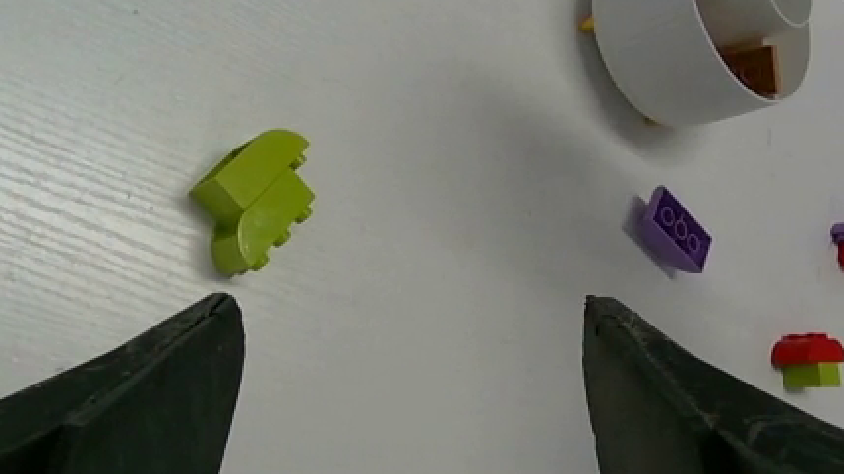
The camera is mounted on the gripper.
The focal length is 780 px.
> Filling the blank in 'the purple brick at <673, 237> is to the ___ of the green lego at <252, 193>', which word makes it true, left or right?
Right.
> To correct an aim that landed on the purple brick at <673, 237> when the green lego at <252, 193> was the target, which way in the image should it move, left or right?
Left.
